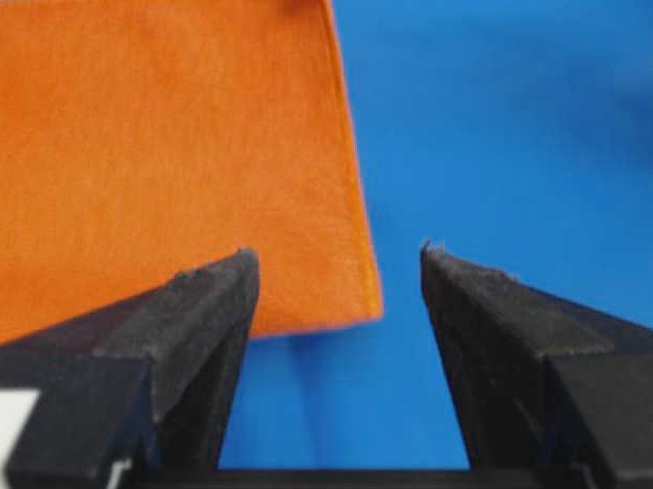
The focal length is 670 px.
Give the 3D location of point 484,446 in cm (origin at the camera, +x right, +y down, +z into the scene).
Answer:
(2.9, 3.7, 12.4)

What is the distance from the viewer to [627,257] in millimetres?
268

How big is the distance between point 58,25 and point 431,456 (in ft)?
0.699

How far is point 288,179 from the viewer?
255 mm

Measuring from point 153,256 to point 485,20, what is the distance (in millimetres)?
168

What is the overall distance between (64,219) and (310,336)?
0.322 ft

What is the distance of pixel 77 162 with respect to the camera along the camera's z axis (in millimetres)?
245

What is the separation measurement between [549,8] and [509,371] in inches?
9.25

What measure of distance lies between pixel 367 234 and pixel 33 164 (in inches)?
4.95

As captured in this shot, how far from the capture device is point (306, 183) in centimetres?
25.6

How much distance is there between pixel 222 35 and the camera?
0.862 feet

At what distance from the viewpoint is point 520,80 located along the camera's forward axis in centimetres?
27.9

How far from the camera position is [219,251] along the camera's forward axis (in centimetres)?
24.4

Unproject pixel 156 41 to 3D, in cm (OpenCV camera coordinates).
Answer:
(-6.5, -7.8, 25.8)

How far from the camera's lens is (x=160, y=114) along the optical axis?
25.3cm

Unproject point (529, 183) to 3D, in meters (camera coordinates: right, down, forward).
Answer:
(0.081, -0.025, 0.270)

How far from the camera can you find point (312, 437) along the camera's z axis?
9.42 inches

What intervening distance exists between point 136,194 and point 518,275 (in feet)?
0.484
